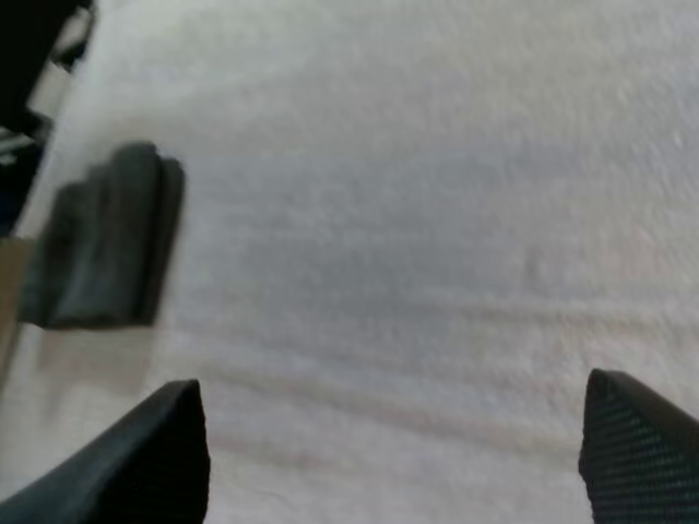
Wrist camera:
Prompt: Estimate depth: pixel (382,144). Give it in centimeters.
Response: Roughly 51.1 centimeters.

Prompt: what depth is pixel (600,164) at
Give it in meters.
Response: About 0.410 meters.

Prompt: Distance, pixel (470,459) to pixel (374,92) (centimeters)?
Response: Looks like 29.5 centimeters.

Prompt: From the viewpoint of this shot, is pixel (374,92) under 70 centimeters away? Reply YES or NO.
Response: YES

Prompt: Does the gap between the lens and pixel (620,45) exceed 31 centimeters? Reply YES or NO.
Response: YES

